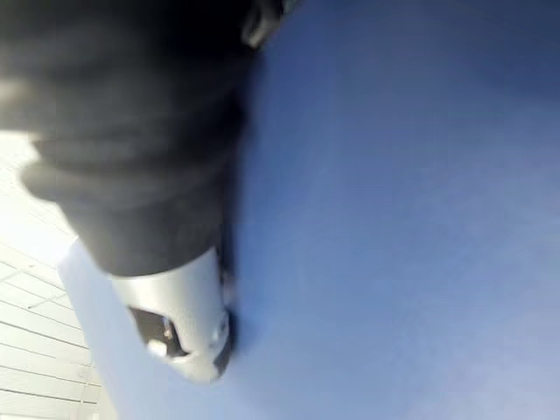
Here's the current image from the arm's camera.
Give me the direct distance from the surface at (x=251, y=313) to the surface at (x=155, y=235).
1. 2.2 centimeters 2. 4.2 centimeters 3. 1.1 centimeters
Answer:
2. 4.2 centimeters
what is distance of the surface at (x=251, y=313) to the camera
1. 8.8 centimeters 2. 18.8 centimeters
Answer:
1. 8.8 centimeters
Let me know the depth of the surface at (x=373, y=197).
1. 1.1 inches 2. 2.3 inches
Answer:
2. 2.3 inches
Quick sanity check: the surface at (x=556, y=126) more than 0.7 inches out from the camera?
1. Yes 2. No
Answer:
1. Yes
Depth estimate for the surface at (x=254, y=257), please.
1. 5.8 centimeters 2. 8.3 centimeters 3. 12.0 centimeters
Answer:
2. 8.3 centimeters
